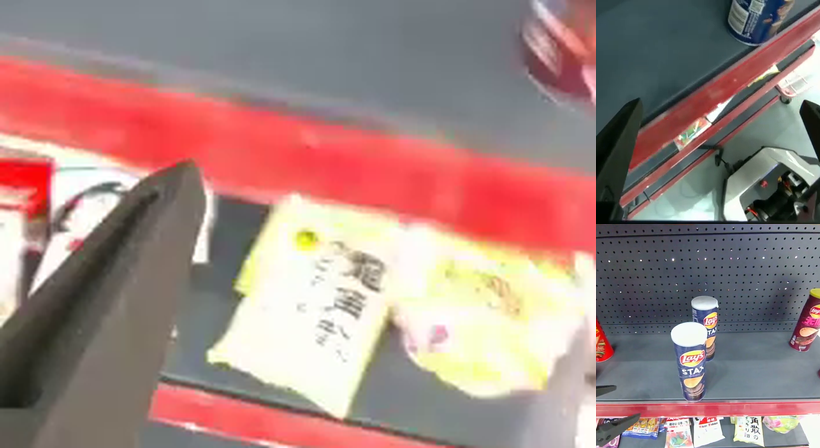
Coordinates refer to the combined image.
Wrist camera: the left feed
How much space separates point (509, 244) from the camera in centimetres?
31.3

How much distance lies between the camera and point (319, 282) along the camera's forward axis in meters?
0.71

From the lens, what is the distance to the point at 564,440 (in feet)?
2.09

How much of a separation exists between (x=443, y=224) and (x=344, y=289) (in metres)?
0.39

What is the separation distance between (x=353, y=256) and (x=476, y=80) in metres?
0.42

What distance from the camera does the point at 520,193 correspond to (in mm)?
299

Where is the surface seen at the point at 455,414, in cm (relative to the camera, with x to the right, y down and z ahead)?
(14.0, 16.9, 66.0)

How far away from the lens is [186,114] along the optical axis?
1.070 ft

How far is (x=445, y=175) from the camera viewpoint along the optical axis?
305 millimetres

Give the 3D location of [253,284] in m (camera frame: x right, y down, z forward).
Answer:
(-0.038, 0.056, 0.720)

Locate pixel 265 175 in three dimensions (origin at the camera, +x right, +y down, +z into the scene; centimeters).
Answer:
(-1.3, -2.1, 32.9)

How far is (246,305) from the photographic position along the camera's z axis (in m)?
0.71

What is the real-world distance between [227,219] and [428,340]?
25.2 cm

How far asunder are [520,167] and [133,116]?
0.537 feet

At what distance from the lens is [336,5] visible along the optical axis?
0.35 m

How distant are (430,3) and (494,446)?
0.43 metres

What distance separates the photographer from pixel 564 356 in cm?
68.3

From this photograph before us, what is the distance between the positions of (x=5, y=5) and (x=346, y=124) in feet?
0.54
